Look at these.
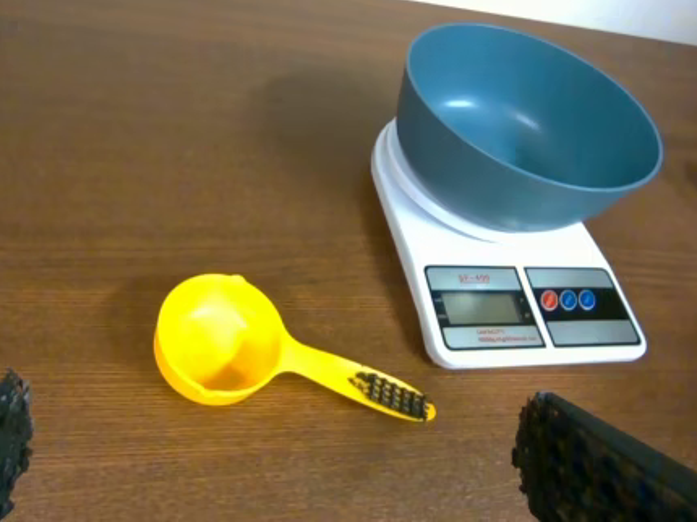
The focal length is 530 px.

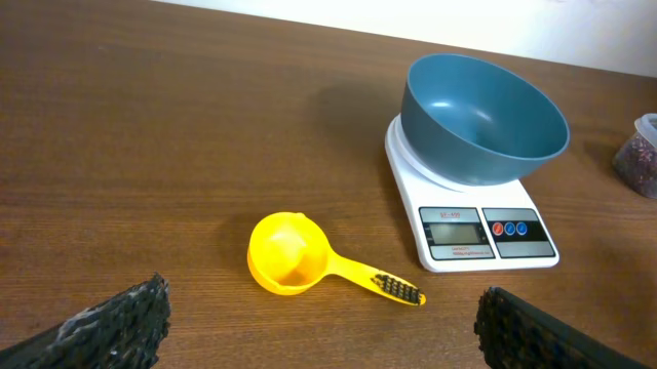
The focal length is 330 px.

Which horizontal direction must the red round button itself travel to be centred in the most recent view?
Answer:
Left
